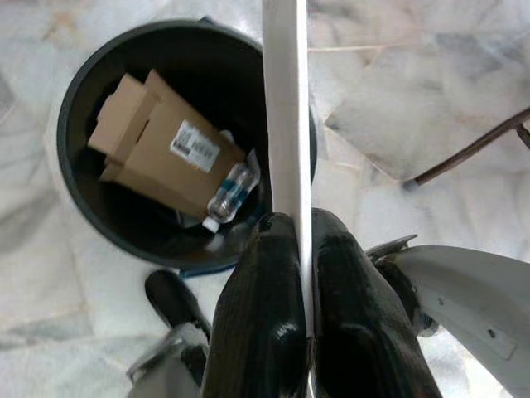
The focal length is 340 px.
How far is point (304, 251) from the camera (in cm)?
7.1
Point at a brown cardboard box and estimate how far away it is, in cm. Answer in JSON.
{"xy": [164, 151], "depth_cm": 48.3}
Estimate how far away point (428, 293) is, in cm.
27.9
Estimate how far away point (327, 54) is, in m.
0.749
